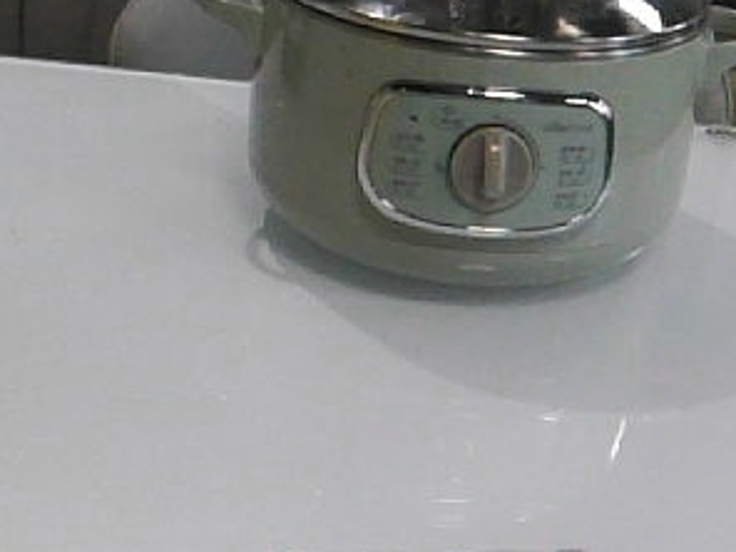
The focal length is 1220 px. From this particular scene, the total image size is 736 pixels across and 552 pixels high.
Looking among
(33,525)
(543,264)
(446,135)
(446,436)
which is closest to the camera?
(33,525)

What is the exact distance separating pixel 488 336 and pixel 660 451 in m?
0.112

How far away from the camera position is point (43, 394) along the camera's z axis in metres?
0.534

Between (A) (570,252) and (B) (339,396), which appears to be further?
(A) (570,252)

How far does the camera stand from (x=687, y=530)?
1.555 ft

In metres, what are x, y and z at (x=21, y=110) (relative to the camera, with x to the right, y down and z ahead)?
(-0.224, -0.107, 0.810)

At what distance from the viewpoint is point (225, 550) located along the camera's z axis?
1.489 feet

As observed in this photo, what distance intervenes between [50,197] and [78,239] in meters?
0.052

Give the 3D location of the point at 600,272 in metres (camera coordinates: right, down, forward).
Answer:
(0.128, -0.002, 0.671)

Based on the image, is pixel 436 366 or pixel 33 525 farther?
pixel 436 366

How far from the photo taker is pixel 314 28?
0.586 meters

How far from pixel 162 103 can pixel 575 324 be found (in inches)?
14.13

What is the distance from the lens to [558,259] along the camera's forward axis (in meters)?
0.604

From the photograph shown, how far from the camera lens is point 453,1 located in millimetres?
616

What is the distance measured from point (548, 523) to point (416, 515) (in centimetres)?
5.2

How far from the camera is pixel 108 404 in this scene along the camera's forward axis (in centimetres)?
53.2

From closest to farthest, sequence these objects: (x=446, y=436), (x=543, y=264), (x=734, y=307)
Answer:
(x=446, y=436) → (x=543, y=264) → (x=734, y=307)

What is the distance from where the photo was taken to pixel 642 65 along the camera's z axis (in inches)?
22.80

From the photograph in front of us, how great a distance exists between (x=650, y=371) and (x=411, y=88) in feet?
0.579

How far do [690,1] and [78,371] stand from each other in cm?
36.2

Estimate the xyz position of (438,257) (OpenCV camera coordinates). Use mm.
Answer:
(35, -9, 600)

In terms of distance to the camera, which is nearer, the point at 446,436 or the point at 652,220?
the point at 446,436

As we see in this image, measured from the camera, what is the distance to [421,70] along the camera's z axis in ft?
1.850
